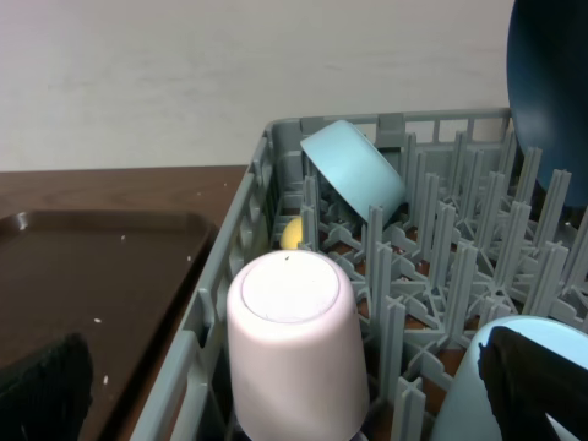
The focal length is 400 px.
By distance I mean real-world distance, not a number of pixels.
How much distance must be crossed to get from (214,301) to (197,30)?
44.0 cm

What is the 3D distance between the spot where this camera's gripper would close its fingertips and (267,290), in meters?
0.08

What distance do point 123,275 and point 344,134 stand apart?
0.26 meters

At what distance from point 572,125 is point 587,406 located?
1.306 ft

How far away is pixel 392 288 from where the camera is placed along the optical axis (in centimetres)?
34.3

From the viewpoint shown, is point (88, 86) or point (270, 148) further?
point (88, 86)

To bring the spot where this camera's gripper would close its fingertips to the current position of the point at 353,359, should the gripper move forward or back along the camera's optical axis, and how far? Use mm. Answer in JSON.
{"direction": "forward", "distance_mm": 79}

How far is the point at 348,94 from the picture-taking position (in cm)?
55.9

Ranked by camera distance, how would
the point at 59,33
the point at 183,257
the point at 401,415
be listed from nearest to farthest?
the point at 401,415
the point at 183,257
the point at 59,33

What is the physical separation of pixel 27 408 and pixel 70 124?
663 mm

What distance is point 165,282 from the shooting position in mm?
387

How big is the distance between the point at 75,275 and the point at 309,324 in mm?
341

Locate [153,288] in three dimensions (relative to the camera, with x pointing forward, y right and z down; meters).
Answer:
(0.379, -0.136, 0.066)

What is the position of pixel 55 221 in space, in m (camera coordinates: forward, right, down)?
(0.506, -0.312, 0.001)

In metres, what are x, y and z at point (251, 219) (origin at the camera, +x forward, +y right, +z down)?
(0.338, -0.036, -0.001)

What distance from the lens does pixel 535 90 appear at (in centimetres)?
39.8

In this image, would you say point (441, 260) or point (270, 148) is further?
point (270, 148)

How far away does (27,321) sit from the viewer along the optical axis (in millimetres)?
348

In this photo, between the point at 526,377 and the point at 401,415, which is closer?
the point at 526,377

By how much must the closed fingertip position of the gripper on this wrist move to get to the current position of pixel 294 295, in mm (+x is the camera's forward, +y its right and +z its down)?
(77, 4, -2)

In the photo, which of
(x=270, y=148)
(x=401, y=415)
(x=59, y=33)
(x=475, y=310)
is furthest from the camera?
(x=59, y=33)

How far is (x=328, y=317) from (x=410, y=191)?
339mm

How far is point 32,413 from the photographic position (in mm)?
73

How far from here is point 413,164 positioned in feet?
1.55

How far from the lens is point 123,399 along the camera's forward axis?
0.902ft

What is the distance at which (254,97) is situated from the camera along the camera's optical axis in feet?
1.88

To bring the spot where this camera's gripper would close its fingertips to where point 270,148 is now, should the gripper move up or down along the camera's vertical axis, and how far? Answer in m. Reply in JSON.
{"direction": "up", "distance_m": 0.117}
